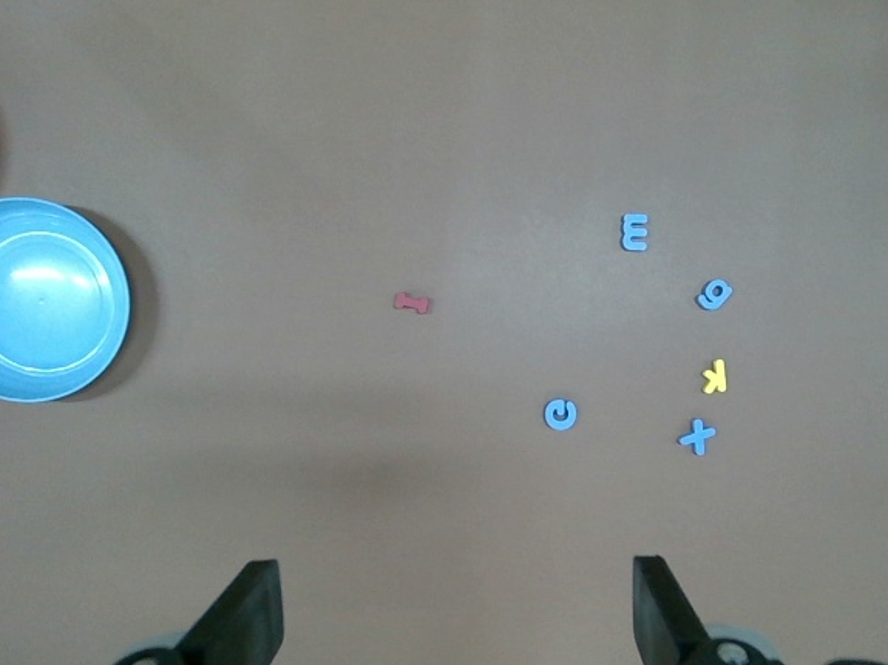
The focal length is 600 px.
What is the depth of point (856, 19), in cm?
59.8
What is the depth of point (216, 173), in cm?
59.7
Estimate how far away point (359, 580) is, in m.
0.625
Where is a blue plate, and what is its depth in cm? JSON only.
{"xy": [64, 280], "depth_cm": 59.3}
